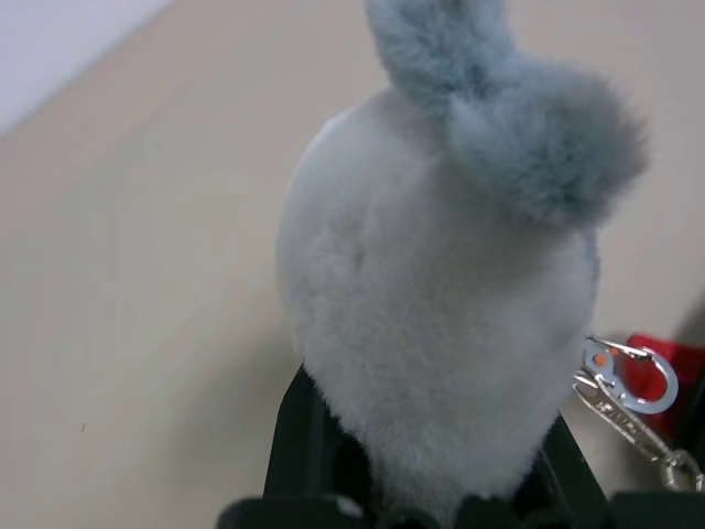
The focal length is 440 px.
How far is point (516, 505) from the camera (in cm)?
6.2
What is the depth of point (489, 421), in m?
0.057
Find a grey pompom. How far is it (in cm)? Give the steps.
Location: (441, 332)
Edge pixels: (370, 456), (516, 47)
Size in the image = sqrt((516 - 370)^2 + (456 - 47)^2) = 434 px
Actual size: about 6.1 cm
Depth = focal length * actual size / size in the image = 440 * 6.1 / 434 = 6.2 cm
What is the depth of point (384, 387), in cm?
6.0
